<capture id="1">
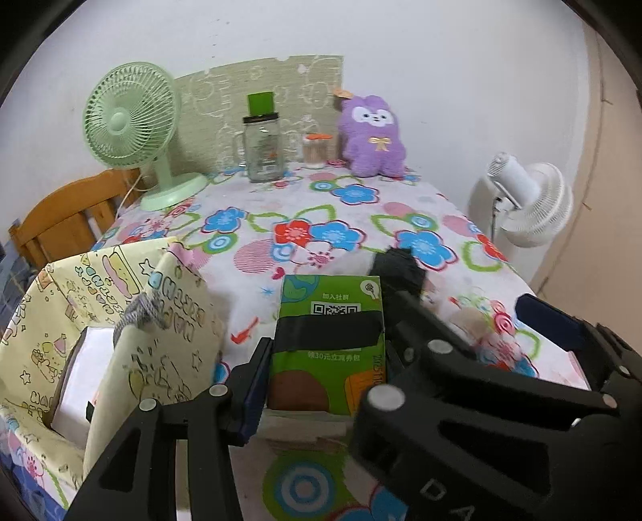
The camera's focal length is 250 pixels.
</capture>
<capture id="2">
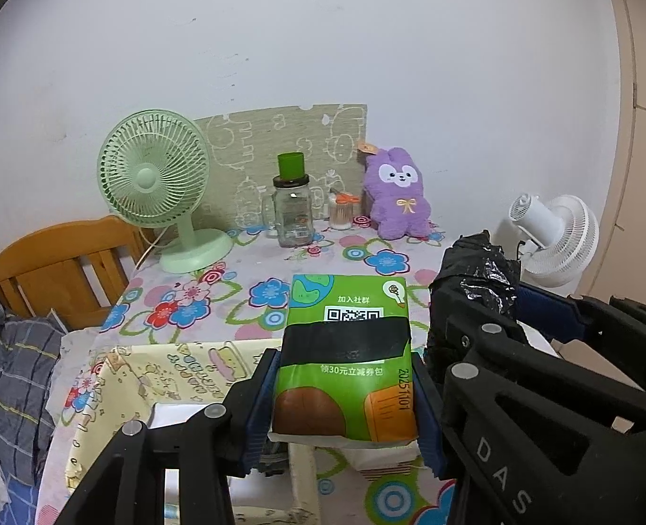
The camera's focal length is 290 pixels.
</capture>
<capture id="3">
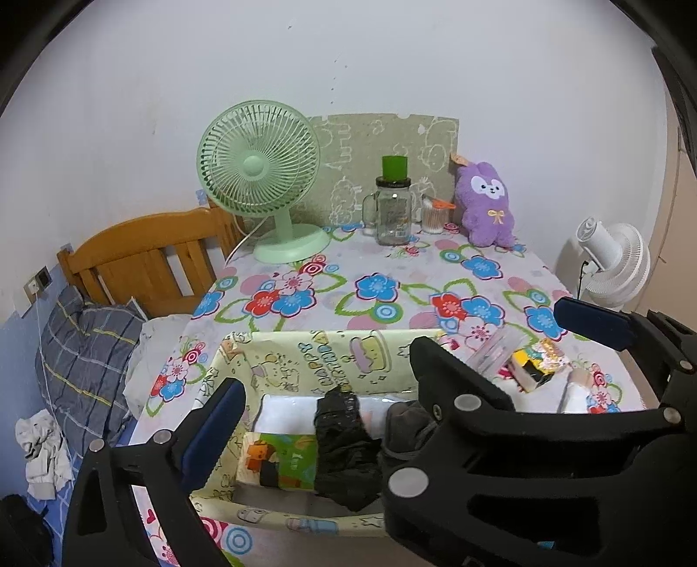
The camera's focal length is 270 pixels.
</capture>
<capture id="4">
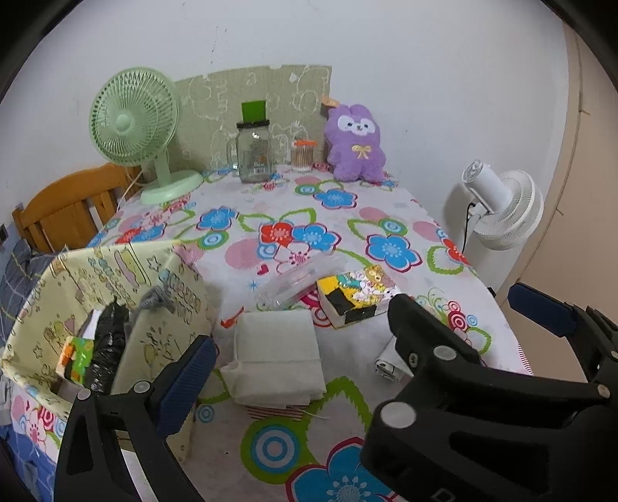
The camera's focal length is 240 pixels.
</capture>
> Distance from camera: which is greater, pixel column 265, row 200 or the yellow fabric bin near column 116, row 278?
Pixel column 265, row 200.
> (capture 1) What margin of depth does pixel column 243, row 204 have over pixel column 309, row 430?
Roughly 26.4 cm.
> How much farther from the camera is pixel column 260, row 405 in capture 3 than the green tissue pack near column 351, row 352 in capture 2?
16.3 cm.
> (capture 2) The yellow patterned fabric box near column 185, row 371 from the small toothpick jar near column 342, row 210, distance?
Roughly 48.8 cm.
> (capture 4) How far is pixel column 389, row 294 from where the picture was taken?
Roughly 22.4 cm.
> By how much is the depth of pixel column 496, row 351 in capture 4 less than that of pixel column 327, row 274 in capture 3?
29.5 cm.
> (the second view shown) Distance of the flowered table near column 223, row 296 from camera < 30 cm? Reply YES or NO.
NO.
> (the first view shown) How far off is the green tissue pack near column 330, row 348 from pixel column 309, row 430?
Roughly 6.7 cm.
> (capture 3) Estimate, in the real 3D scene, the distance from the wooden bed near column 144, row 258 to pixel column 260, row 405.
Roughly 74.4 cm.
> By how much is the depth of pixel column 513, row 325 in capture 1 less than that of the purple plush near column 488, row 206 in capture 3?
32.4 cm.
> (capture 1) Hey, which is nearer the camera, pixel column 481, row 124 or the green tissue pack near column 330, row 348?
The green tissue pack near column 330, row 348.
